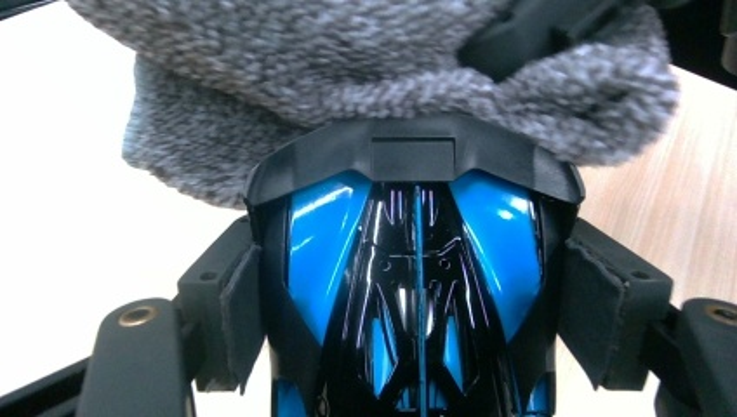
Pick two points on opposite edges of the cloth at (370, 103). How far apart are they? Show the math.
True size ~ 12.9 cm
Opposite edges: (134, 103), (675, 103)
Size in pixels = 675 - 134 = 541 px
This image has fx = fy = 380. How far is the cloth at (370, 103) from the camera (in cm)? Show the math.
Depth = focal length * true size / size in pixels = 380 * 12.9 / 541 = 9.1 cm
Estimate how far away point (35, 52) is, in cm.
27.3
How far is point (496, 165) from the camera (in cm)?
7.6
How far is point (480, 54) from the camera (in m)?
0.081
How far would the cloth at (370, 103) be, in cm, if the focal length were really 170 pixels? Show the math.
Depth = focal length * true size / size in pixels = 170 * 12.9 / 541 = 4.1 cm
